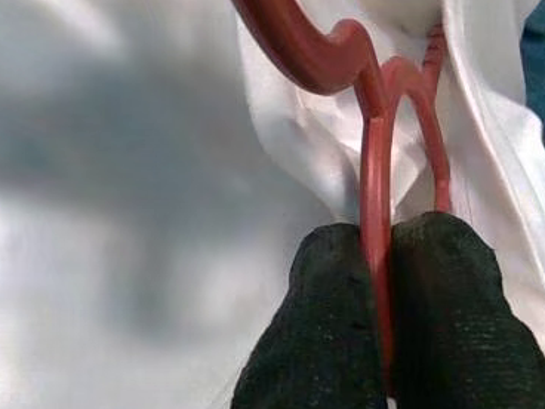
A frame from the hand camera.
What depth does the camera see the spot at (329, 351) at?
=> 2.5 inches.
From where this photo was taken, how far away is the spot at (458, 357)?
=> 2.4 inches.
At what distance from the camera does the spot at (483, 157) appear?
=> 5.0 inches.
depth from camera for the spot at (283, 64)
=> 2.6 inches.
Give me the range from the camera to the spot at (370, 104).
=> 3.5 inches.
